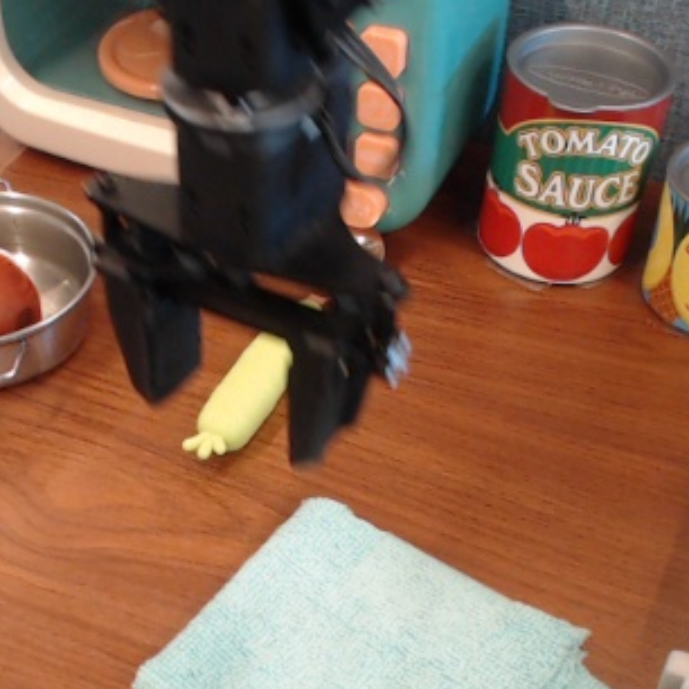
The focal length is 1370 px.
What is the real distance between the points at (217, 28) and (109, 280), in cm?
9.3
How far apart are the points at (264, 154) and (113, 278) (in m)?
0.073
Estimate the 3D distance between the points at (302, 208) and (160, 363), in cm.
7.4
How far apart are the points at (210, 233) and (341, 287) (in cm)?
3.9
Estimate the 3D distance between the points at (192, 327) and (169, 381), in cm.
1.8
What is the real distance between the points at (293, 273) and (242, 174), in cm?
3.0
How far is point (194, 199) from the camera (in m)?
0.359
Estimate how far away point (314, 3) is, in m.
0.314
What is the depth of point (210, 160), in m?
0.348
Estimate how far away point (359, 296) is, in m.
0.355
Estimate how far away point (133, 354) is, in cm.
41.0
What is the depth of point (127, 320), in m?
0.401
